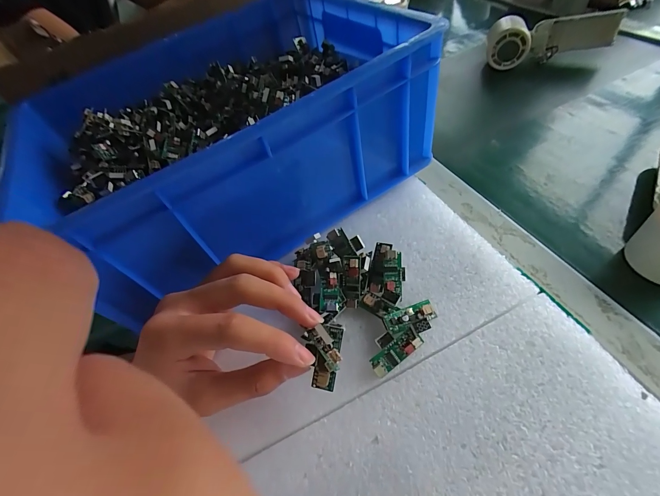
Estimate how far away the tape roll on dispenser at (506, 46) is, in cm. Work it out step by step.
Edge pixels: (508, 15), (508, 69)
Actual span ≈ 8.1 cm
Span in pixels = 69 − 15 = 54 px
Focal length ≈ 310 px
Distance from the camera = focal length × actual span / span in pixels = 310 × 8.1 / 54 = 46.5 cm
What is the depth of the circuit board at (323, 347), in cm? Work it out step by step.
Edge pixels: (329, 324), (329, 371)
Actual span ≈ 2.7 cm
Span in pixels = 371 − 324 = 47 px
Distance from the camera = focal length × actual span / span in pixels = 310 × 2.7 / 47 = 17.8 cm
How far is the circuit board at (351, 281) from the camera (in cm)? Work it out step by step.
Edge pixels: (351, 255), (351, 307)
Actual span ≈ 4.1 cm
Span in pixels = 307 − 255 = 52 px
Distance from the camera = focal length × actual span / span in pixels = 310 × 4.1 / 52 = 24.4 cm
